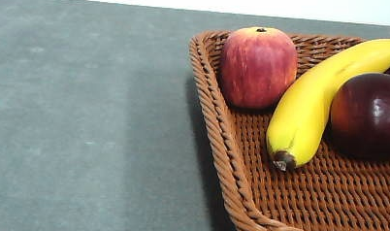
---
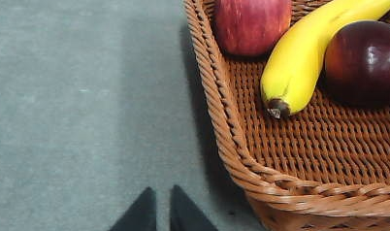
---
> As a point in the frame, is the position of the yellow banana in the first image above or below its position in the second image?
Below
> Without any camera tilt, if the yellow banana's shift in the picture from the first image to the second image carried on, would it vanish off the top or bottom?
Top
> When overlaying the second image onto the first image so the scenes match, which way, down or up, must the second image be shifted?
Down
